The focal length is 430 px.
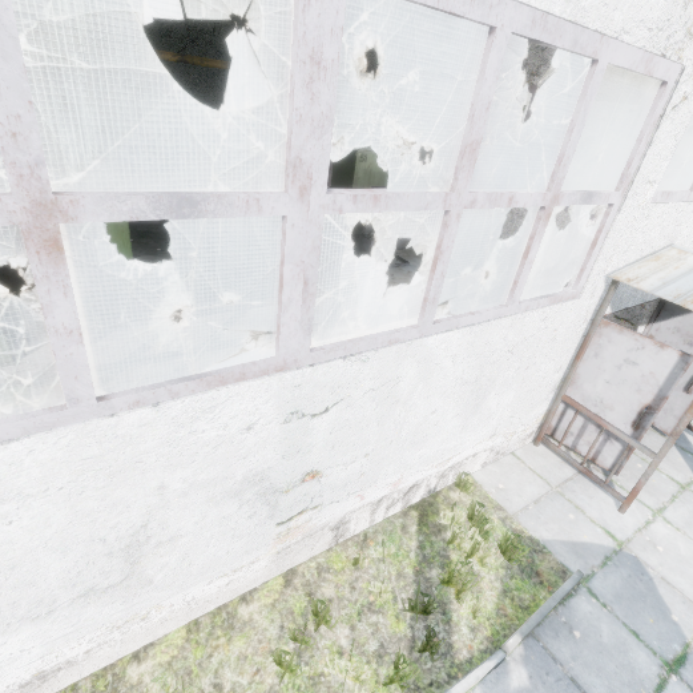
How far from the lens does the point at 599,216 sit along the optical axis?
4.82 m

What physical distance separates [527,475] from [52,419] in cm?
606

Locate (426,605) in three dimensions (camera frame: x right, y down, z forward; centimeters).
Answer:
(82, 264, 438)

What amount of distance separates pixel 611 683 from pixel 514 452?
3.02m

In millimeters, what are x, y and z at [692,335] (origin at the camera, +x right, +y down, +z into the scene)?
(5697, -179, 6935)

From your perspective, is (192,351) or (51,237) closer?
(51,237)

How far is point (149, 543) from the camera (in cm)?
332

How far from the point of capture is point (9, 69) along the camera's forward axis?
5.34ft

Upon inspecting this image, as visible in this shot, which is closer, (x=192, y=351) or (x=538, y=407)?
(x=538, y=407)

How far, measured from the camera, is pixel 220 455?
3252 millimetres

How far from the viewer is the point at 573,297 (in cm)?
528

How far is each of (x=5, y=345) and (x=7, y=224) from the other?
613cm

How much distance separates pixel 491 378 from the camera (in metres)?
5.08

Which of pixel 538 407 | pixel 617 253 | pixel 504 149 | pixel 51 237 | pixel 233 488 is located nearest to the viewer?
pixel 51 237

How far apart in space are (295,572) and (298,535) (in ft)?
1.81

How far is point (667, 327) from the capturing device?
23.9ft

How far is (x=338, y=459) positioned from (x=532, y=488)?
354cm

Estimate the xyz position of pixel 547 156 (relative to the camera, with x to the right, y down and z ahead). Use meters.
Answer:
(18.05, -17.09, 37.63)

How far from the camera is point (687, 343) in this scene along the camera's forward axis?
7.02 m

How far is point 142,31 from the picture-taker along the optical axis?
15.6m

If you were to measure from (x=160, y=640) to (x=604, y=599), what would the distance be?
187 inches

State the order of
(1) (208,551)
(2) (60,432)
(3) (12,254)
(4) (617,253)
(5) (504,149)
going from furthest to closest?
(5) (504,149)
(3) (12,254)
(4) (617,253)
(1) (208,551)
(2) (60,432)

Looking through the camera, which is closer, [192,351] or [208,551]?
[208,551]
